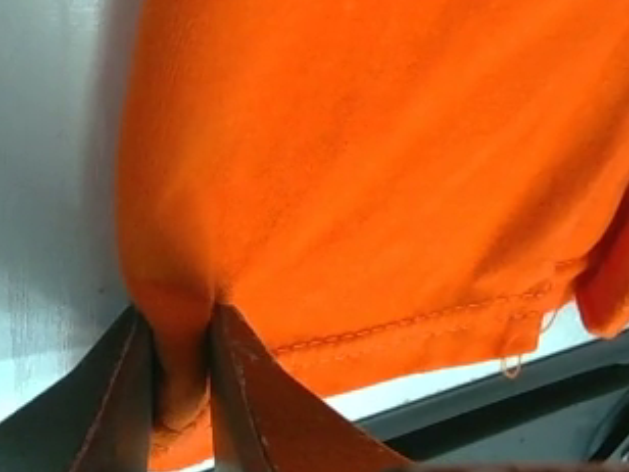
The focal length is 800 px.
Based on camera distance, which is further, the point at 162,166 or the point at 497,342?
the point at 497,342

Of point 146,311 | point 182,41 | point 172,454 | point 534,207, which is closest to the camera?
point 182,41

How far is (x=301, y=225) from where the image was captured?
0.142 metres

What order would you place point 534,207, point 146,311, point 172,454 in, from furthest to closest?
1. point 534,207
2. point 172,454
3. point 146,311

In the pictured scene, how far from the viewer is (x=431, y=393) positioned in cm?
23.7

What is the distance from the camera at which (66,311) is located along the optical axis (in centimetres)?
12.5

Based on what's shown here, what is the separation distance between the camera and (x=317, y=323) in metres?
0.167

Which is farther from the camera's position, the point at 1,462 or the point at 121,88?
the point at 121,88

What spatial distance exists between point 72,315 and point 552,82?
98 mm

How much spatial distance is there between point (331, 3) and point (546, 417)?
20.6cm

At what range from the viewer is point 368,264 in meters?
0.162

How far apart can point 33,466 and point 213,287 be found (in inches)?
2.62

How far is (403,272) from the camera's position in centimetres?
17.2

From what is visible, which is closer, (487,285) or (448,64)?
(448,64)

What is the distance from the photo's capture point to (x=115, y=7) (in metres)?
0.095

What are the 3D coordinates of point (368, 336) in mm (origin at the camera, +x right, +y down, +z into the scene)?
(11, 22, 180)

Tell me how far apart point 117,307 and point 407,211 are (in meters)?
0.059

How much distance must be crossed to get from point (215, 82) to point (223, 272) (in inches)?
1.54

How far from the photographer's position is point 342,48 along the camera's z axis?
0.405 feet

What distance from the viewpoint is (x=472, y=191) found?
166 mm

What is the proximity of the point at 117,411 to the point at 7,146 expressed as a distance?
3.7 cm

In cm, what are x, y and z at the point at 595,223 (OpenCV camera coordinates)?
(6.6, -0.3, 20.6)

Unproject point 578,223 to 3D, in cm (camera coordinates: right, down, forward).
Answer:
(6.0, -0.3, 19.8)
